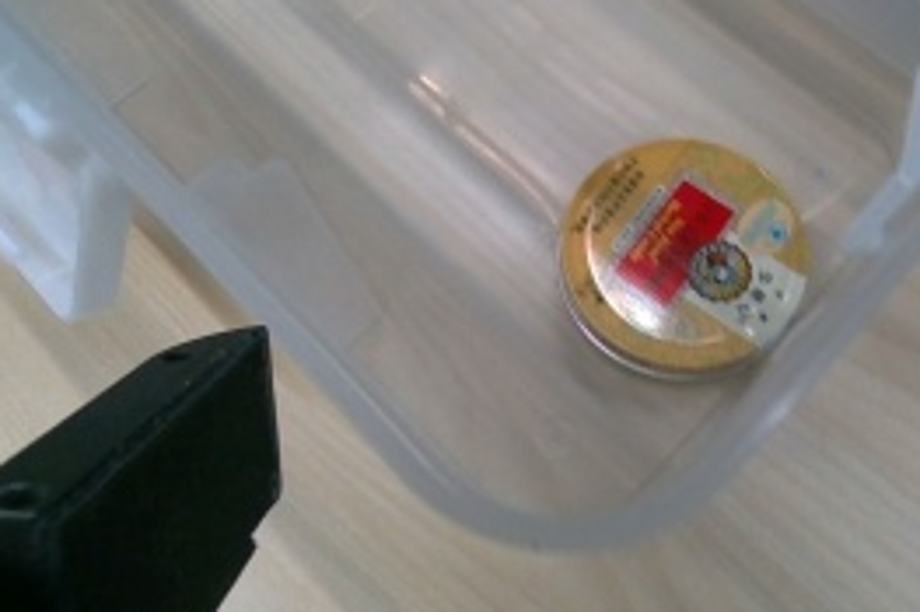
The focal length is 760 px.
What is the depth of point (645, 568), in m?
0.210
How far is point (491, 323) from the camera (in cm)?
23.3
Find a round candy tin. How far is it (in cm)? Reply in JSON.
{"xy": [683, 253], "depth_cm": 21.4}
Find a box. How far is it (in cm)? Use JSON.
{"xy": [337, 61], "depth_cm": 26.3}
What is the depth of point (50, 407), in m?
0.221
